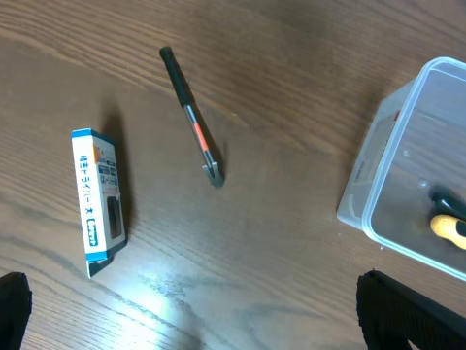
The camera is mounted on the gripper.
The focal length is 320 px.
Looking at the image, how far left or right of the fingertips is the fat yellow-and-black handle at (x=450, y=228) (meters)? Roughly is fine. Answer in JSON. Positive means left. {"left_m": -0.28}
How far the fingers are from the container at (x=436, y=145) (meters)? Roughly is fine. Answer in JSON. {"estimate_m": 0.41}
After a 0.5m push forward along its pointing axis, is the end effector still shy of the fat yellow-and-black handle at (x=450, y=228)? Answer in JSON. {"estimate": false}
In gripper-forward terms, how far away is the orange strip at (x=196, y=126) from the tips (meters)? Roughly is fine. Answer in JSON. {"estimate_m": 0.29}
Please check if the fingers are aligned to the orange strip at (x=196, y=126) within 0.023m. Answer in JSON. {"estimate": false}
